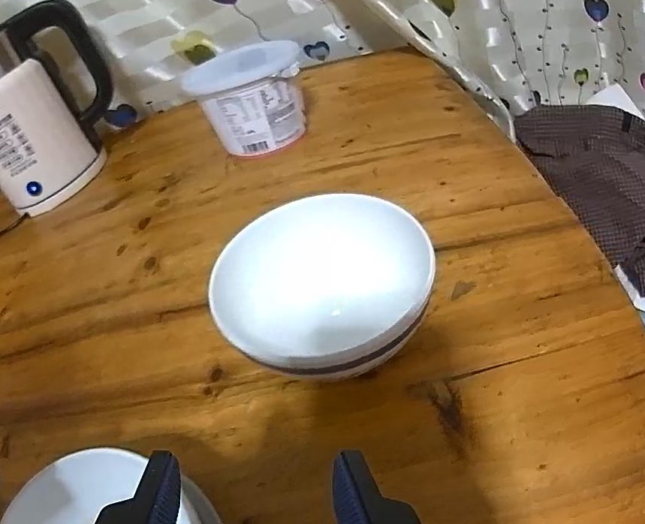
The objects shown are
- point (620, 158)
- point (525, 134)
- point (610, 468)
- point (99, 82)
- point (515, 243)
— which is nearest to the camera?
point (610, 468)

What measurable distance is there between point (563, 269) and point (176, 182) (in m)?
0.360

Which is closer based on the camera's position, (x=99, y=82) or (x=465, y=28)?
(x=99, y=82)

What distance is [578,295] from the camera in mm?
251

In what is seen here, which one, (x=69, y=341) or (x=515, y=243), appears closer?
(x=515, y=243)

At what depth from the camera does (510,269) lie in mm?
277

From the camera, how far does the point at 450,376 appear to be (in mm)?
233

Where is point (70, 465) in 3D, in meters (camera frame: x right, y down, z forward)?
(-0.111, 0.088, 0.168)

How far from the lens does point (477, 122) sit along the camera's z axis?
413mm

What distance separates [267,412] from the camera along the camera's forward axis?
24.0 cm

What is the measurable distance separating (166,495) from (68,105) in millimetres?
541

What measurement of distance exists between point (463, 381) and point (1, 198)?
0.707m

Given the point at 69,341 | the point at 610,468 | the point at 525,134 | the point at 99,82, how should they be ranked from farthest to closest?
the point at 525,134 → the point at 99,82 → the point at 69,341 → the point at 610,468

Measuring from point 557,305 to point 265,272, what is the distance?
17.2 centimetres

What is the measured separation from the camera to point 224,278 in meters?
0.235

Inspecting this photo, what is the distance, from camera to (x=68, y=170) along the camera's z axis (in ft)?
1.629

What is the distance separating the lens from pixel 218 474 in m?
0.218

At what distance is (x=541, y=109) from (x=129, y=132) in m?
0.617

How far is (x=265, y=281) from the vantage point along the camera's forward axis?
0.251 meters

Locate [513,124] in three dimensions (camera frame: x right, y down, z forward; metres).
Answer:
(0.304, -0.225, 0.671)

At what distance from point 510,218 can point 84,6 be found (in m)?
0.557

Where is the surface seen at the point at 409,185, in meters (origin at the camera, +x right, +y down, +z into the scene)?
(0.069, -0.061, 0.358)

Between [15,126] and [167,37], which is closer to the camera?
[15,126]
